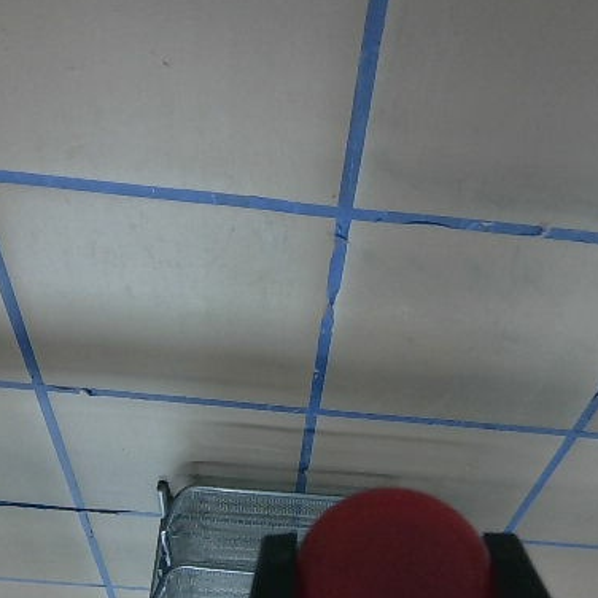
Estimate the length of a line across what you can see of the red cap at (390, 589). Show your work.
Physical size: about 3.4 cm
Endpoints: (299, 589), (490, 589)
Apparent size = 490 - 299 = 191 px
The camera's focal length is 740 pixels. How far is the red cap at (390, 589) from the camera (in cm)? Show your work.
Distance from the camera = focal length * physical size / apparent size = 740 * 3.4 / 191 = 13.2 cm
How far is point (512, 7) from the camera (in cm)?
37.1
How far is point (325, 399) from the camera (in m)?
0.646
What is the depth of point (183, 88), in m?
0.413
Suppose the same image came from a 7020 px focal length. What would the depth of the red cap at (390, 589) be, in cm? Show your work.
Distance from the camera = focal length * physical size / apparent size = 7020 * 3.4 / 191 = 125.0 cm
